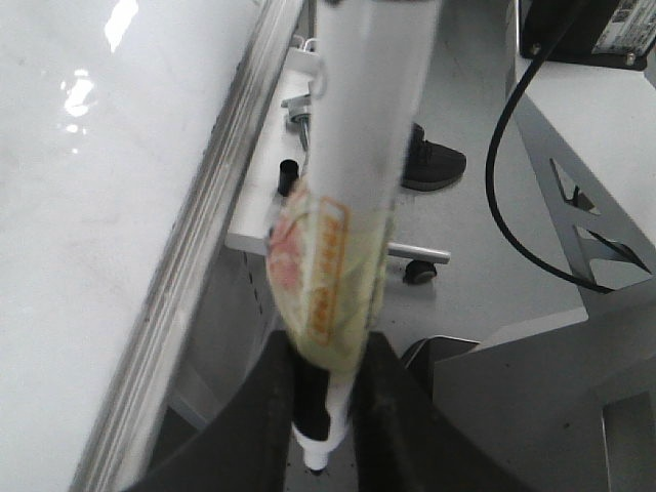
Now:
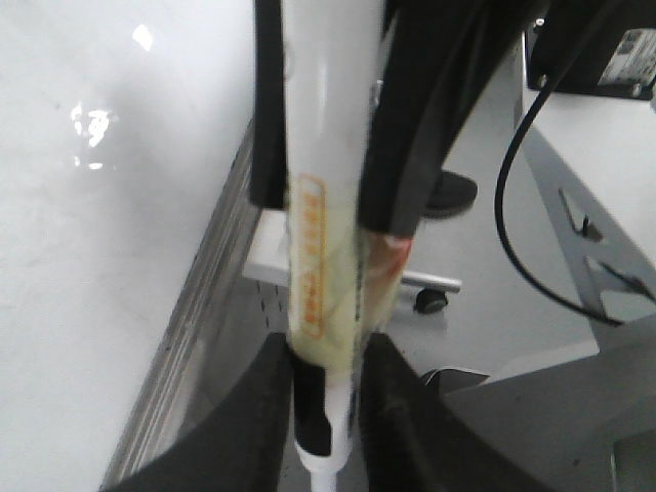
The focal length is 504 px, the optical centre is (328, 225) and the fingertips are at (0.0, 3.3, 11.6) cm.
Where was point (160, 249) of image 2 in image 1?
[135, 216]
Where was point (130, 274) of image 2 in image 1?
[104, 242]
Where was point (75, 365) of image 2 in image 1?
[46, 338]
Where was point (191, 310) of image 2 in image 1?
[170, 279]
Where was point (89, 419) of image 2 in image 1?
[63, 395]
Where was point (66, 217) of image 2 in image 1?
[33, 182]
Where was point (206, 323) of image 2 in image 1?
[187, 293]
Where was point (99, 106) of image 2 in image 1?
[70, 64]
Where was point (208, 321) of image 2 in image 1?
[189, 291]
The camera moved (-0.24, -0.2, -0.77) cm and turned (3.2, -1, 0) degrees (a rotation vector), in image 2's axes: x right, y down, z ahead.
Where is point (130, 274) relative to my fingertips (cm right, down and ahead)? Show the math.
In image 1: (104, 242)
Lens distortion: small
Without the rotation = (104, 242) rotated by (-3.2, 1, 0) degrees = (114, 270)
Shift in x = 114 - 130 = -16 px
Pixels from centre = 114 - 328 = -214 px
Depth = (focal length × move right - pixels from centre × move ahead) / shift = (504 × (-0.24) - (-214) × (-0.77)) / (-16) = (-120.96 - 164.78) / (-16) = -285.74 / (-16) = 17.9 cm
Right of the camera = (x - centre x) × depth / focal length = (130 - 328) × 17.9 / 504 = -7.0 cm
Down from the camera = (y - centre y) × depth / focal length = (274 - 225) × 17.9 / 504 = 1.7 cm
Offset = (right, down, depth) - fingertips = (-7.0, 1.7, 17.9) - (0.0, 3.3, 11.6) = (-7.0, -1.6, 6.3) cm
Between the fingers? no
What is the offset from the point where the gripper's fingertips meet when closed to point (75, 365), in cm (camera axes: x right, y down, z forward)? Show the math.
In image 1: (46, 338)
Lens distortion: small
Without the rotation = (46, 338) rotated by (-3.2, 1, 0) degrees = (54, 367)
Shift in x = 54 - 75 = -21 px
Pixels from centre = 54 - 328 = -274 px
Depth = (focal length × move right - pixels from centre × move ahead) / shift = (504 × (-0.24) - (-274) × (-0.77)) / (-21) = (-120.96 - 210.98) / (-21) = -331.94 / (-21) = 15.8 cm
Right of the camera ≈ -7.8 cm
Down from the camera ≈ 4.3 cm
Offset = (right, down, depth) - fingertips = (-7.8, 4.3, 15.8) - (0.0, 3.3, 11.6) = (-7.8, 1.0, 4.2) cm
Between the fingers? no
